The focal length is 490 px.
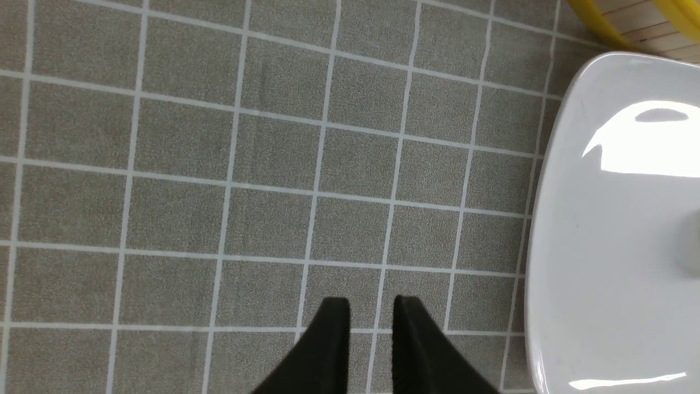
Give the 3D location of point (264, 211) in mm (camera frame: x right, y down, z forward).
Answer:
(-49, 5, 271)

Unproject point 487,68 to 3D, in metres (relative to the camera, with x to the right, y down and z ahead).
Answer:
(0.084, -0.084, 0.307)

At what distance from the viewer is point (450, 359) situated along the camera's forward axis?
87mm

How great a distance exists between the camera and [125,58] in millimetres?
243

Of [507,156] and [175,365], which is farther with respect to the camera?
[507,156]

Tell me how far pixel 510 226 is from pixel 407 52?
130 mm

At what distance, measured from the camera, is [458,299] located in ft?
1.040

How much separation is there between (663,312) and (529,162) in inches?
6.35

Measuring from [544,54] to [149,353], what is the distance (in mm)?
294

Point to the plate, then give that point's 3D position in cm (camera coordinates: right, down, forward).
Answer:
(602, 247), at (17.1, 3.0, 34.0)

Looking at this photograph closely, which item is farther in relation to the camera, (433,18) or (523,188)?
(523,188)

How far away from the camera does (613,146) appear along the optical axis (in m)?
0.333

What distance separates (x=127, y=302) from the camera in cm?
25.4

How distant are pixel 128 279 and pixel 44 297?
0.038m

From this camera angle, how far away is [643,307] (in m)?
0.359

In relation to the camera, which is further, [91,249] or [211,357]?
[211,357]

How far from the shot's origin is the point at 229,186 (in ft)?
0.867

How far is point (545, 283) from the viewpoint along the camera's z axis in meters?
0.323
